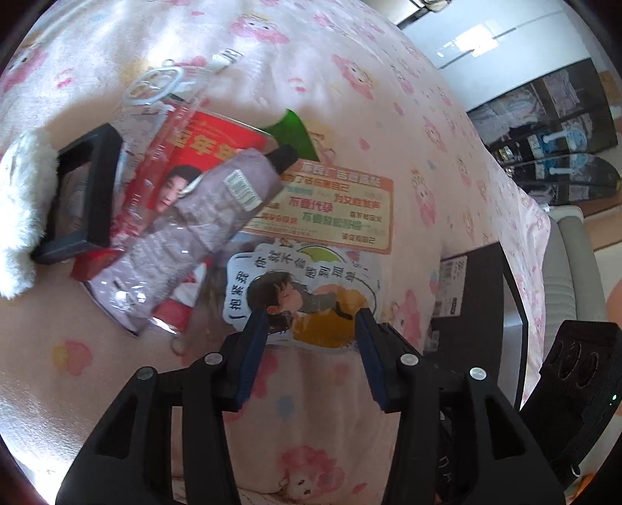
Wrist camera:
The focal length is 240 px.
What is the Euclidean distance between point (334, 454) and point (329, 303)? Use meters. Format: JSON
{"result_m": 0.150}
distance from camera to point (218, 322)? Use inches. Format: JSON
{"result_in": 5.1}
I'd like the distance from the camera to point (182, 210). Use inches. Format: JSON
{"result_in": 4.0}
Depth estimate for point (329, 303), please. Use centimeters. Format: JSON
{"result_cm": 13.5}
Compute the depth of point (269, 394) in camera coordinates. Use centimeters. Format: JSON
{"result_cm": 14.1}
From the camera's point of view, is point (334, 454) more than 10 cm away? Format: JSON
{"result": true}
